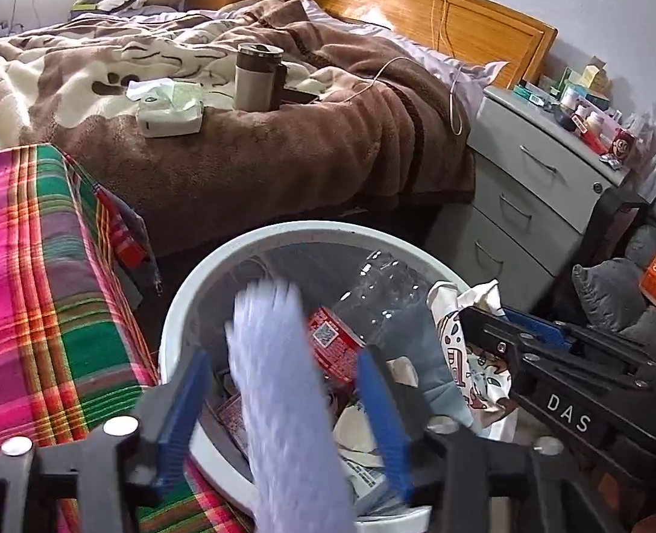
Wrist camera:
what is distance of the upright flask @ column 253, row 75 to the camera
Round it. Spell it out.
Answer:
fifty-eight centimetres
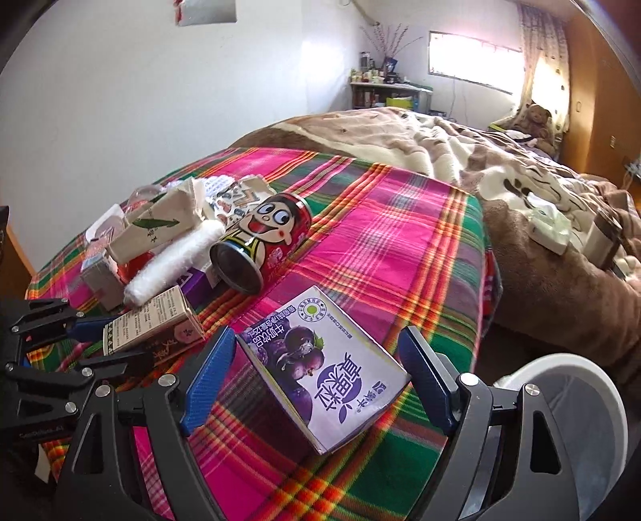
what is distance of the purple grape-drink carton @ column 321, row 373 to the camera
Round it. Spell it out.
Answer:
ten centimetres
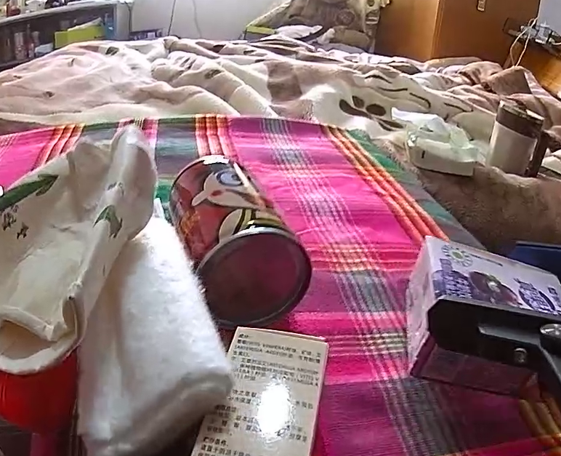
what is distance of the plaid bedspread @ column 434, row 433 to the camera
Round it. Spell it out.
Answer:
fifteen centimetres
